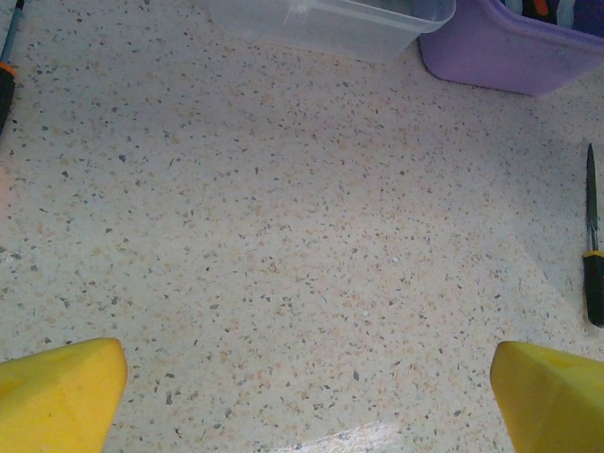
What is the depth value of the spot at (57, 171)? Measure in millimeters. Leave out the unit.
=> 181
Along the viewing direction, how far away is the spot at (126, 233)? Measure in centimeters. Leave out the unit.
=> 18.5
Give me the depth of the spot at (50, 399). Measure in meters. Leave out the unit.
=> 0.068
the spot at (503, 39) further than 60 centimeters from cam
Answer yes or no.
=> No
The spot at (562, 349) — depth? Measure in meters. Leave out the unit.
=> 0.265
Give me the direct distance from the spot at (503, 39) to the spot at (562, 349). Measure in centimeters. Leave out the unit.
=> 22.3
